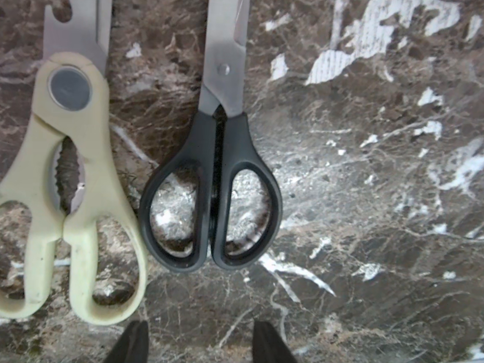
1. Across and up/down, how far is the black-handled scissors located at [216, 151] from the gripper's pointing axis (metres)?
Move the gripper 0.007 m right and 0.040 m up.
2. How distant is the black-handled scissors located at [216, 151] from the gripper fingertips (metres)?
It's 0.067 m.
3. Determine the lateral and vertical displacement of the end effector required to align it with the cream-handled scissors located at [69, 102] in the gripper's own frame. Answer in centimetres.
The in-plane displacement from the gripper axis to the cream-handled scissors located at [69, 102] amounts to 4.9 cm left and 6.3 cm up.
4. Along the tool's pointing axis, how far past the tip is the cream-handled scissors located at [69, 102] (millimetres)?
43 mm more.
